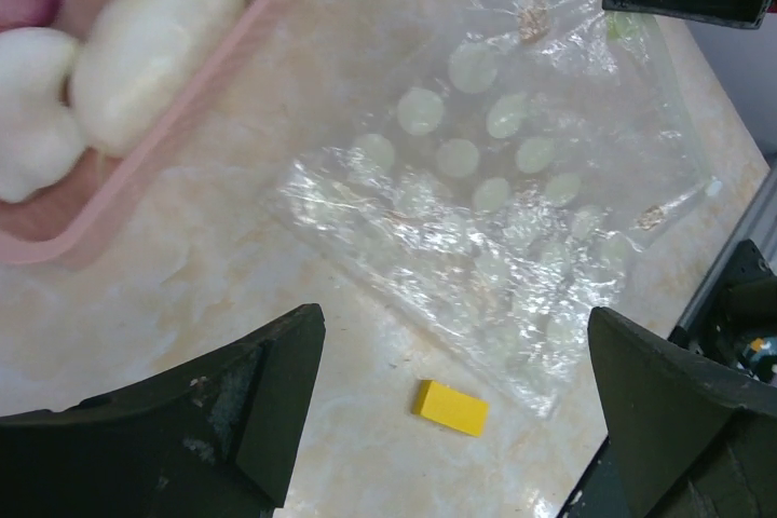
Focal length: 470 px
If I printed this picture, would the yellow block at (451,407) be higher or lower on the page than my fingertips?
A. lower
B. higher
A
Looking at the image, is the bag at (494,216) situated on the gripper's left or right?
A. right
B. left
A
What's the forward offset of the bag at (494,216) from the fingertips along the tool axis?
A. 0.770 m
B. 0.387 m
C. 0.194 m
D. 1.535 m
C
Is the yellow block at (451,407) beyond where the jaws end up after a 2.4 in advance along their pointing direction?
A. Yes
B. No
B
